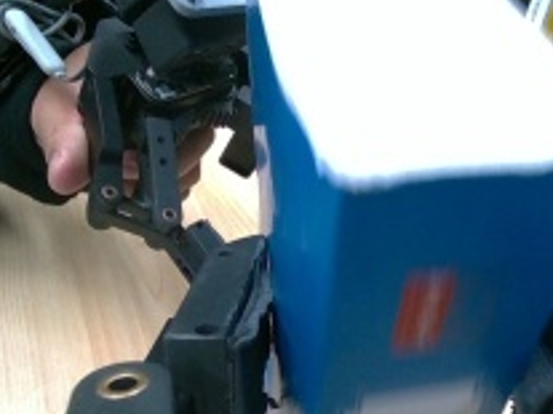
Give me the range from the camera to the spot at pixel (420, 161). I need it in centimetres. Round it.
5 cm.
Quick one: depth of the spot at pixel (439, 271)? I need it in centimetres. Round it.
6 cm.
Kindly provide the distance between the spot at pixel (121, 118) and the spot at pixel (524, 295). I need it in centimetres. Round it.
20 cm.
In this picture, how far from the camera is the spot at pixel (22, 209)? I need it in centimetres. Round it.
40 cm.
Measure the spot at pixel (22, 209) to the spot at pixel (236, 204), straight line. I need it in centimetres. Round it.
14 cm.
